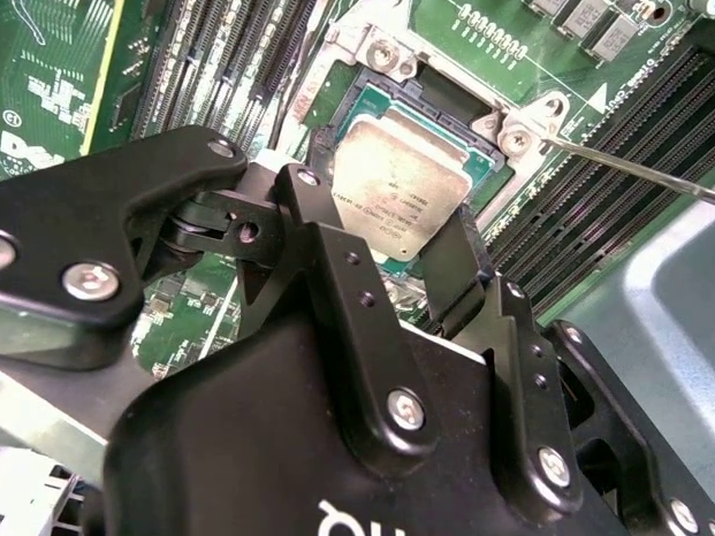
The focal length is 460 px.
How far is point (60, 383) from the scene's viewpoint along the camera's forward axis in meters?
0.06

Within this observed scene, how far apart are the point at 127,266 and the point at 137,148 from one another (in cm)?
3.5

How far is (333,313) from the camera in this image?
78mm

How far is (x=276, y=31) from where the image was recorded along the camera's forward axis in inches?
4.75

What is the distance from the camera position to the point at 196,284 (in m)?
0.18

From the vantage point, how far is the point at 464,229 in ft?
0.47

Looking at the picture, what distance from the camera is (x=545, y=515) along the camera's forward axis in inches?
2.70

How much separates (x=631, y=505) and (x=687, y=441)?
50 mm

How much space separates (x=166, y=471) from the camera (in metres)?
0.05

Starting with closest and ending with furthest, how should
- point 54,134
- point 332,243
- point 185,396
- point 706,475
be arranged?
point 185,396 < point 332,243 < point 706,475 < point 54,134

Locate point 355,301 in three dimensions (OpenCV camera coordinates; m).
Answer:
(0.000, 0.006, 0.081)

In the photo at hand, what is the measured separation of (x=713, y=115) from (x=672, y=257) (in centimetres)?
4.8

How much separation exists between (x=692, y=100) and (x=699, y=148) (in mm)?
17

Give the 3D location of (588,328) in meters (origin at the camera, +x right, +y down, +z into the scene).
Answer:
(0.086, 0.022, 0.168)

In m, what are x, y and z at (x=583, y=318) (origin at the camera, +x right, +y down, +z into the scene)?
(0.086, 0.019, 0.172)

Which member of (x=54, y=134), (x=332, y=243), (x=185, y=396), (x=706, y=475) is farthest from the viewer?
(x=54, y=134)

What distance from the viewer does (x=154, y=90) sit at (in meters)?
0.13

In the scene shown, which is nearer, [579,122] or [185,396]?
[185,396]

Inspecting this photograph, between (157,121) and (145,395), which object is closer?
(145,395)

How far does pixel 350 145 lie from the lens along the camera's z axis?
5.20 inches

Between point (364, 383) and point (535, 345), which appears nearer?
point (364, 383)

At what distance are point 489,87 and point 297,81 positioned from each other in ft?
0.18

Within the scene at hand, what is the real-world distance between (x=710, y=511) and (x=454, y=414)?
6.0 cm
